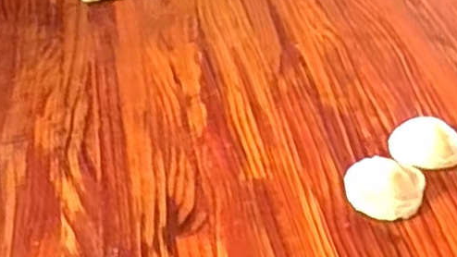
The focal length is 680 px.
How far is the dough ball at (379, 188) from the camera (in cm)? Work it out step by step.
Opposite edges: (344, 187), (426, 187)
Actual size ≈ 9.4 cm
Size in pixels = 426 - 344 = 82 px
Depth = focal length · actual size / size in pixels = 680 · 9.4 / 82 = 78.0 cm
